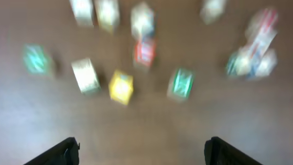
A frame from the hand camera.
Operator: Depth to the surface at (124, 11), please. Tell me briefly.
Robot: I'd estimate 336 millimetres.
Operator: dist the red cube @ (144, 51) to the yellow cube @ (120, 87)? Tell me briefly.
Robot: Approximately 72 millimetres.
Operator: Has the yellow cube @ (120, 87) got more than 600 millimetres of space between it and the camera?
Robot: No.
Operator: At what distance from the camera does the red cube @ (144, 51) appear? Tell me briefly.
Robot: Looks like 285 millimetres.
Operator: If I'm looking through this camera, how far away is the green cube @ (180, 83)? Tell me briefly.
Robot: 279 millimetres.
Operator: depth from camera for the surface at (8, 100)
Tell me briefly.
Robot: It's about 268 millimetres away.
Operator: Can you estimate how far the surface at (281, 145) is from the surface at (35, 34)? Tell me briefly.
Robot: Straight line: 486 millimetres.
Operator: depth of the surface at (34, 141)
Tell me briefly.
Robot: Depth: 258 millimetres.
